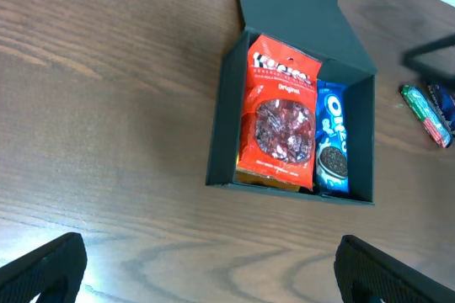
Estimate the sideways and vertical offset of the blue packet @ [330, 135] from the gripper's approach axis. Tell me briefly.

Shift 16.9 cm to the right and 7.5 cm down.

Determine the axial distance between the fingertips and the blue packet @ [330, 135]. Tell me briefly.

27.9 cm or so.

